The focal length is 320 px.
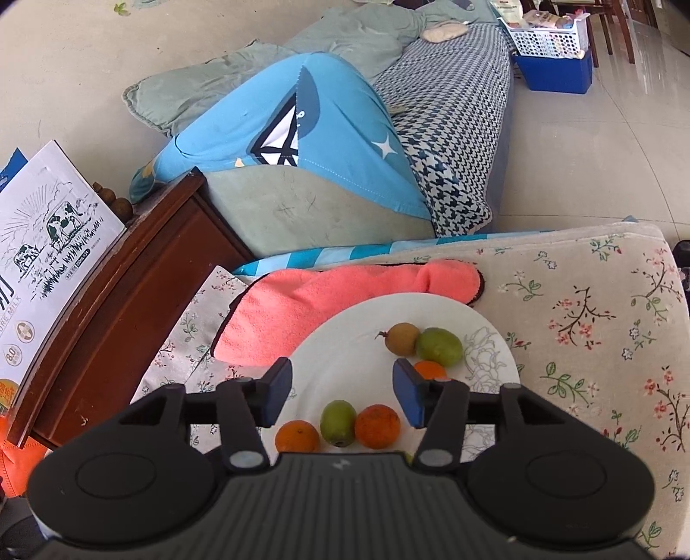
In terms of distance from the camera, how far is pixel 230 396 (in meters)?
0.082

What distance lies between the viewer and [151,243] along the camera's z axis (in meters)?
0.397

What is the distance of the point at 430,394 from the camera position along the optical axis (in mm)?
90

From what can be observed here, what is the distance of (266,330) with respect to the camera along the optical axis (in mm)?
332

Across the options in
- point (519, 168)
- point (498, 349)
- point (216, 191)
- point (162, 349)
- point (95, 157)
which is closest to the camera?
point (498, 349)

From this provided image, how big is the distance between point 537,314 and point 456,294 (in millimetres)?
70

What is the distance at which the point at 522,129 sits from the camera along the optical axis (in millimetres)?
993

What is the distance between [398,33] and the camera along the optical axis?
106.2 centimetres

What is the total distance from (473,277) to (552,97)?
1470 mm

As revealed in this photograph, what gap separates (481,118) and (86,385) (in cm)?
87.7

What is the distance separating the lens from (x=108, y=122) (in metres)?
0.566

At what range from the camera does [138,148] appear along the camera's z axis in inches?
25.25

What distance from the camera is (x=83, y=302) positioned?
0.308m

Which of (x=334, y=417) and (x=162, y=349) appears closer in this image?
(x=334, y=417)

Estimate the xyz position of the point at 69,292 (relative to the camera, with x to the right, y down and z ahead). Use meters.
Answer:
(-0.384, 0.003, 0.335)

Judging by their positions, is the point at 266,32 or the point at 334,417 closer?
the point at 334,417

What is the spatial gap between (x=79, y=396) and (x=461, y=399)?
46.1cm

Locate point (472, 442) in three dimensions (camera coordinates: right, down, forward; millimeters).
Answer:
(83, 96, 174)

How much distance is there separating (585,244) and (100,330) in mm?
560

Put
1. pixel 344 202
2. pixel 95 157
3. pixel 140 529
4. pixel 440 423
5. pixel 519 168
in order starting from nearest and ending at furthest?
pixel 140 529 → pixel 440 423 → pixel 344 202 → pixel 95 157 → pixel 519 168

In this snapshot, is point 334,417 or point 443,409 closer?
point 443,409

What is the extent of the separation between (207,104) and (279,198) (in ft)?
1.457

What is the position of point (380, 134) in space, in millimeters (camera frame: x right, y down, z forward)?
(40, -156, 294)
